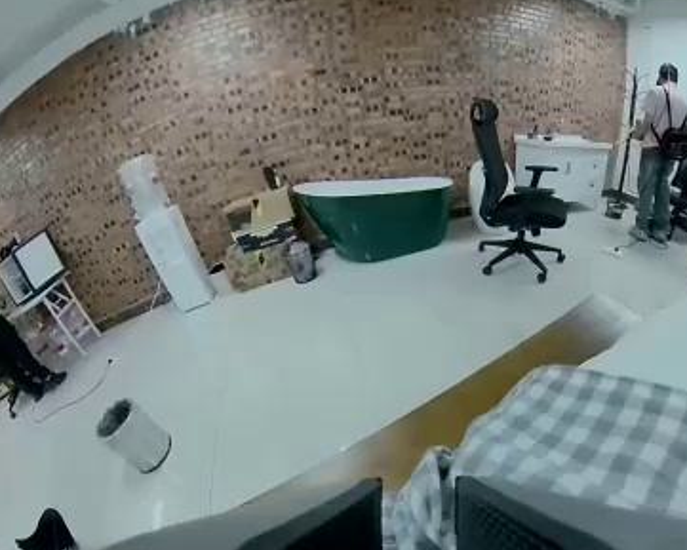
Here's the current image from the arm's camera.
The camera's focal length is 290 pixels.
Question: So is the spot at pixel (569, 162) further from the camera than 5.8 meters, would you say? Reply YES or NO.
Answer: NO.

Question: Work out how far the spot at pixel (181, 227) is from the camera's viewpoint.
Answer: I'd estimate 2.38 meters.

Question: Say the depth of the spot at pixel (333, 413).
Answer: Roughly 1.19 meters from the viewpoint.

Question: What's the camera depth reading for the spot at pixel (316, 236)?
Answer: 2.82 meters or so.

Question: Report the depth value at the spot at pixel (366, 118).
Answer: Estimated at 2.55 meters.

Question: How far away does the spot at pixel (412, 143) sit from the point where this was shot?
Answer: Somewhere near 2.69 meters.

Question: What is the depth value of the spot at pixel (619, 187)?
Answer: About 2.95 meters.

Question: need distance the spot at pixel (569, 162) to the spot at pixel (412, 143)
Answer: That's roughly 1.74 meters.

